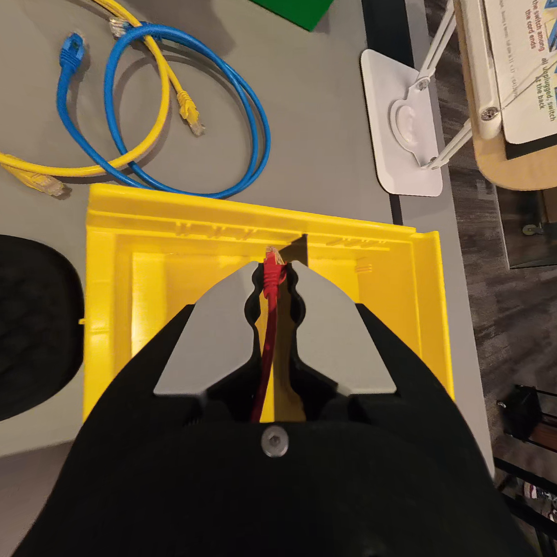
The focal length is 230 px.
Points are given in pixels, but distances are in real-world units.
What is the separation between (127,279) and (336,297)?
0.574ft

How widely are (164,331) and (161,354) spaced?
11 millimetres

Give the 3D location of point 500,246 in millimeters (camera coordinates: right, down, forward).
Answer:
(1957, -285, 2059)

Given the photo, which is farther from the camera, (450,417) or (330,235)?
(330,235)

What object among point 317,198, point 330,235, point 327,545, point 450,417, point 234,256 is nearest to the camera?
point 327,545

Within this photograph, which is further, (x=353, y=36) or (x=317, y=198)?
(x=353, y=36)

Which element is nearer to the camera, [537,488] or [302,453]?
[302,453]

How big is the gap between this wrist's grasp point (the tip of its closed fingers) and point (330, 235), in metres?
0.081

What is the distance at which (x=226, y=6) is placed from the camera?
10.35 inches

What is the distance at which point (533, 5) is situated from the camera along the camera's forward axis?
8.09 inches

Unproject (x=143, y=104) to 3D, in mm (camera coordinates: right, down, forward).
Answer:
(-126, -162, 218)

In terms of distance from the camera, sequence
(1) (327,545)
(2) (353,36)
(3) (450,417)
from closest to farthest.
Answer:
(1) (327,545), (3) (450,417), (2) (353,36)

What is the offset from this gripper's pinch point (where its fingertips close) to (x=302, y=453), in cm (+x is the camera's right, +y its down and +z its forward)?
(0.6, 4.3, -9.7)

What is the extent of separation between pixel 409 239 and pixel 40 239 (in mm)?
321

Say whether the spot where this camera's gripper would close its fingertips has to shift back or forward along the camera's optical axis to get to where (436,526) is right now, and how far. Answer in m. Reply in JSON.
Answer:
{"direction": "back", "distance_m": 0.106}

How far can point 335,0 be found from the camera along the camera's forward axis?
1.122ft

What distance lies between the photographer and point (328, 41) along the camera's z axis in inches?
12.97

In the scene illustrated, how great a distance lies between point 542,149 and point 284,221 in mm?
250

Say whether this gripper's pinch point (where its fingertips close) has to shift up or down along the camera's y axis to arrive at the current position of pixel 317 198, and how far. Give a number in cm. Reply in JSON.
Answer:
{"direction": "up", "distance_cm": 9.6}

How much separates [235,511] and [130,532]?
0.017 metres

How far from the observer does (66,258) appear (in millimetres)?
185

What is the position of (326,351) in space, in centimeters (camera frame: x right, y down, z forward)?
(1.5, 2.4, 7.5)

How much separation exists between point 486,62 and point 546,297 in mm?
3403

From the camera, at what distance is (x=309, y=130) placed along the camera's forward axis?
0.993 ft

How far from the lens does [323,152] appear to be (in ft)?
1.015

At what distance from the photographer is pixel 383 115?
1.194 ft

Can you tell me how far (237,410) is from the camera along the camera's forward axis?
199 millimetres
